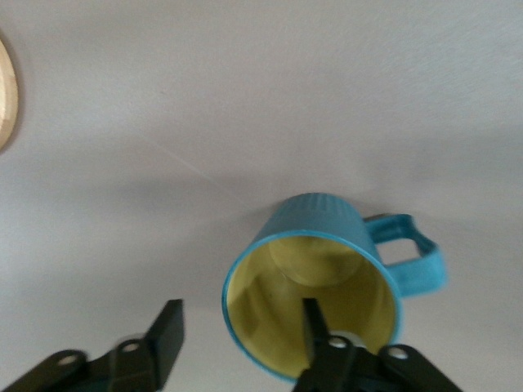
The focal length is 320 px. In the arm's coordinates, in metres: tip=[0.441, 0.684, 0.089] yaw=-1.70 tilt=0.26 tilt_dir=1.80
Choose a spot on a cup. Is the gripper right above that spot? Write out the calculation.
Cup: at (315, 286)
Where the gripper would land: (245, 307)
Error right in the picture ≈ 0.032 m
Error up in the picture ≈ -0.019 m (as if seen from straight overhead; perspective puts the point's pixel above the landing spot)
Picture right, in the arm's axes = (cos(yaw), sin(yaw)) = (cos(-1.70), sin(-1.70)) = (-0.129, -0.992)
Picture up, in the arm's axes = (-sin(yaw), cos(yaw)) = (0.992, -0.129)
Move = error right · picture right + error up · picture up = 0.032 · (-0.129, -0.992) + (-0.019) · (0.992, -0.129) = (-0.023, -0.029) m
Goal = tip + move = (0.441, 0.684) + (-0.023, -0.029) = (0.418, 0.655) m
Length of the move = √((-0.023)² + (-0.029)²) = 0.037 m
Lined up (within 0.02 m)? 0.037 ≥ 0.02, so no
